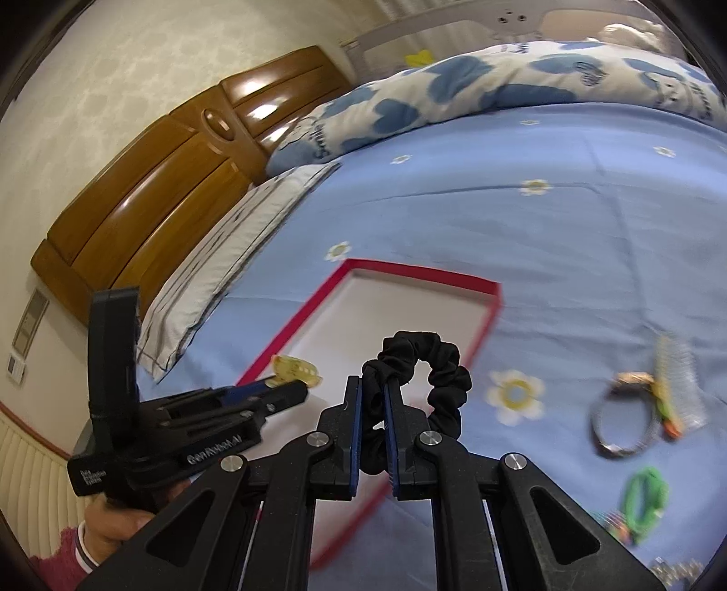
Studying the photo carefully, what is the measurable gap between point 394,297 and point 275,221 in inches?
18.86

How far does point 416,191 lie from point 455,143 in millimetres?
207

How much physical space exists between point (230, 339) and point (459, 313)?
36.2cm

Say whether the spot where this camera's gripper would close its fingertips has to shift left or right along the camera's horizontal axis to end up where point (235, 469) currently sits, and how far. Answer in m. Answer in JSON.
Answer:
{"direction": "left", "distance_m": 0.036}

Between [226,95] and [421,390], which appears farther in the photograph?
[226,95]

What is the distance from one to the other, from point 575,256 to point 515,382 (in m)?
0.15

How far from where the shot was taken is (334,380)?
0.28 metres

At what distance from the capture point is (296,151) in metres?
0.82

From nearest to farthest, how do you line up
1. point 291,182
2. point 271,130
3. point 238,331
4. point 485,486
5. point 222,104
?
point 485,486 < point 238,331 < point 291,182 < point 222,104 < point 271,130

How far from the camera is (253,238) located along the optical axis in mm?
620

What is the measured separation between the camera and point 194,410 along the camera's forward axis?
0.572 feet

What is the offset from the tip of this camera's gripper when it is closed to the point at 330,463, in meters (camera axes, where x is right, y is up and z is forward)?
(-0.012, -0.005, -0.062)

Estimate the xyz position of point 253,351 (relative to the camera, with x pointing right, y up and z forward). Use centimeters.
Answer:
(-16.6, -5.6, 37.1)

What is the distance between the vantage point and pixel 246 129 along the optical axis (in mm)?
910

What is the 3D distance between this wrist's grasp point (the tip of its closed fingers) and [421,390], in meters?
0.11

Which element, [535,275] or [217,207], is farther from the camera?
[217,207]

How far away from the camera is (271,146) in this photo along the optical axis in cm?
100.6

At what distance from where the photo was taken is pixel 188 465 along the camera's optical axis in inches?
3.95

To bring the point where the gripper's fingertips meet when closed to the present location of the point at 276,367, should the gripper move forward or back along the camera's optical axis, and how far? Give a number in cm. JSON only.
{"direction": "forward", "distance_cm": 8.7}

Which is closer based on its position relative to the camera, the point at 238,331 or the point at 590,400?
the point at 590,400

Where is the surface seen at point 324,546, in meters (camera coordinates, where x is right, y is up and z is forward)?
(-0.036, -0.185, 0.161)

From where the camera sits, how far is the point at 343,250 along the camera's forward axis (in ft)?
1.42

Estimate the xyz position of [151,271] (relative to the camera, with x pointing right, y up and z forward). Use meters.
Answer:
(-0.733, 0.136, 0.724)

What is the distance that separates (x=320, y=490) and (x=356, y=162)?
2.596 feet

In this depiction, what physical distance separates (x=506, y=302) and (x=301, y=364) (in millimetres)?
193

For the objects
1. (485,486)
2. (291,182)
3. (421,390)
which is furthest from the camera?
(291,182)

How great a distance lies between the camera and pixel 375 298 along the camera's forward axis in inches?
12.99
